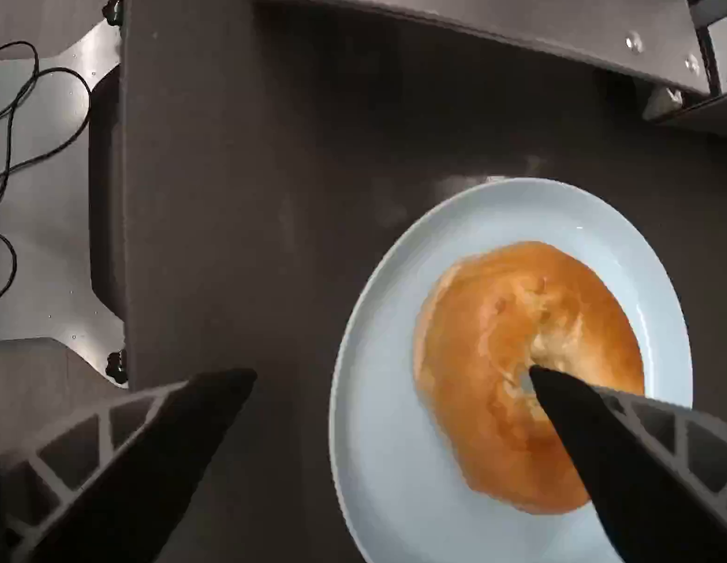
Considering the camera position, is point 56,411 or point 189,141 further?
point 56,411

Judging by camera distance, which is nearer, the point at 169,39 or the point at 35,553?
the point at 35,553

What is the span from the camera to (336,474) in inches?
5.82

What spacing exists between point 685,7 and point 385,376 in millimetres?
200

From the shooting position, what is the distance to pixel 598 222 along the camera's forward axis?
19.6cm

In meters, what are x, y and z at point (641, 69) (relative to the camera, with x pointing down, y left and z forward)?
(-0.076, -0.099, 0.144)

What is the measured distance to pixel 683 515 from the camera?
6.1 cm

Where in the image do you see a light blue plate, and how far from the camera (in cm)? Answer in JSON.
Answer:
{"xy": [384, 449], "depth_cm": 16.7}

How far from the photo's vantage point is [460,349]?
15.1cm

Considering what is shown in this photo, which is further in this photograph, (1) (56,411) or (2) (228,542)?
(1) (56,411)

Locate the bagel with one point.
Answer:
(518, 376)

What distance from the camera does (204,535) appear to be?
0.152 meters

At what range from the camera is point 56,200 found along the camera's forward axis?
82.3 centimetres

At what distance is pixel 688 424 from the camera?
0.239ft

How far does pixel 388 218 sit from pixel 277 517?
0.119 m

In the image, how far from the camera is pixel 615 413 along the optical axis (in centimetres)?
8.1

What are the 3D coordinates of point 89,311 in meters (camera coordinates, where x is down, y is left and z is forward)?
(0.057, 0.513, 0.831)

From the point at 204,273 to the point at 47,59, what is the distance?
3.239 ft

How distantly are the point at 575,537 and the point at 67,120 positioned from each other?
3.362 ft
